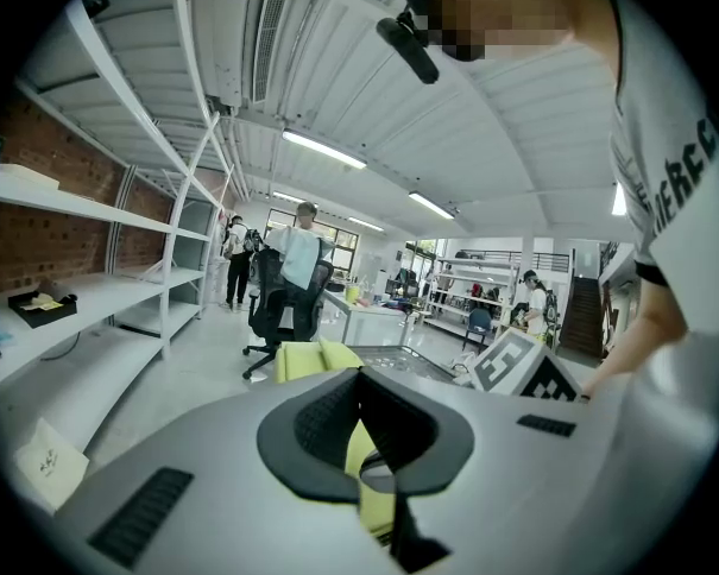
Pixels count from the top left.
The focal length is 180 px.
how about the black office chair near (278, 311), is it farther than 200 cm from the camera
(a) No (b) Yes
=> (a) No
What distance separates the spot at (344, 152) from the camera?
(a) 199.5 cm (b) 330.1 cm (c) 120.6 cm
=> (a) 199.5 cm
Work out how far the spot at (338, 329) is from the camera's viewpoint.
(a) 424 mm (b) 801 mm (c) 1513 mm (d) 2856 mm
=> (d) 2856 mm
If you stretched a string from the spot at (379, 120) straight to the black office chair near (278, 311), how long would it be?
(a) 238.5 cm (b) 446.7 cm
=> (a) 238.5 cm
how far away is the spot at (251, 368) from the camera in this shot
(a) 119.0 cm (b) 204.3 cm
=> (a) 119.0 cm
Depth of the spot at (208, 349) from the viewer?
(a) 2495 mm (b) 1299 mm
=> (b) 1299 mm
